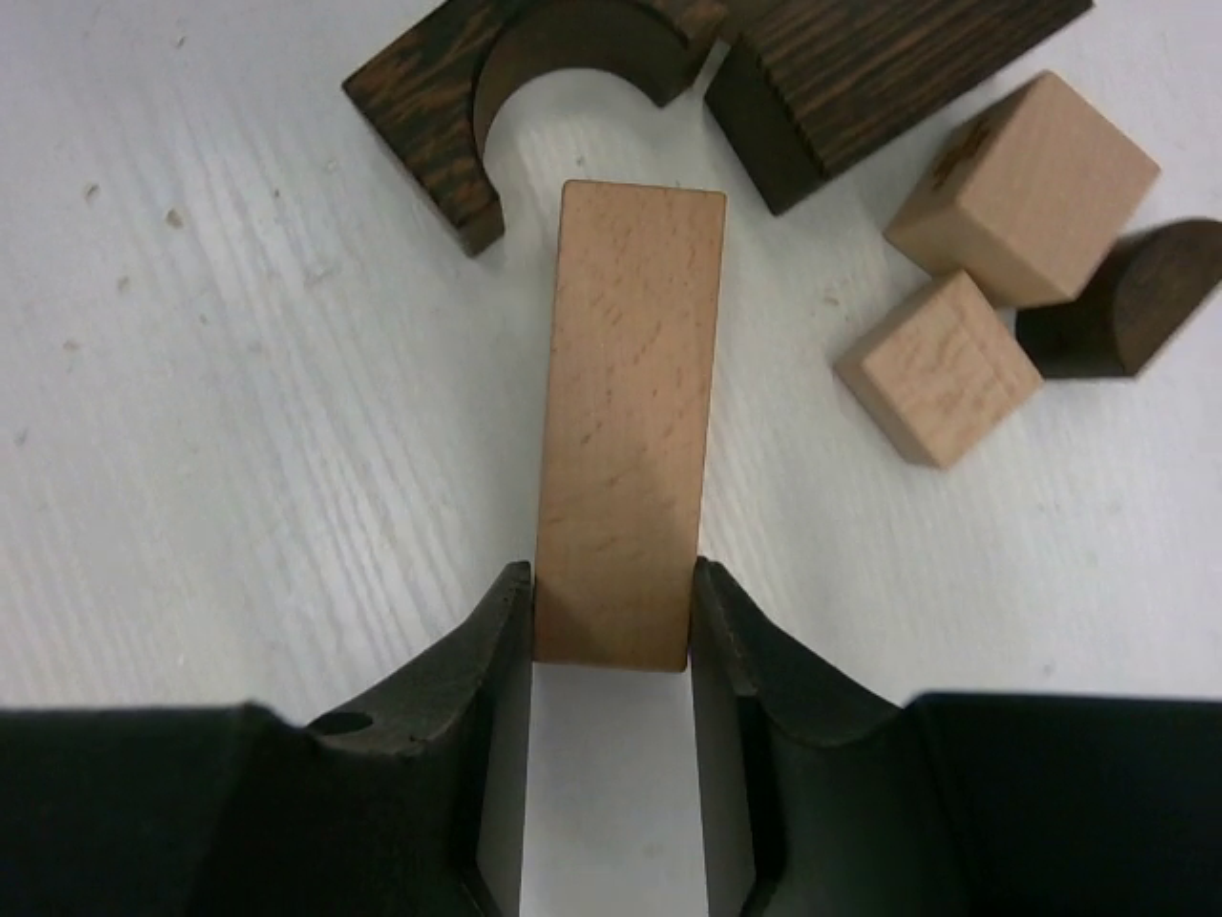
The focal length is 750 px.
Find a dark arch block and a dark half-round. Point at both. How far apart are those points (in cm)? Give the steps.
Dark arch block: at (459, 117), depth: about 12.7 cm
Dark half-round: at (1137, 297), depth: about 13.8 cm
Offset across the image: about 12.7 cm
Depth offset = 13.8 - 12.7 = 1.1 cm
Total distance = sqrt(offset across the image^2 + depth offset^2) = sqrt(12.7^2 + 1.1^2) = 12.7 cm
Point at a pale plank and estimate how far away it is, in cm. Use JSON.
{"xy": [631, 411], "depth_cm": 13.0}
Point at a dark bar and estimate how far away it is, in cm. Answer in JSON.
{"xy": [896, 65], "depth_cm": 12.9}
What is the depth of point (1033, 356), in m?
0.16
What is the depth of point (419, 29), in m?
0.12
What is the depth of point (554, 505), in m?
0.13
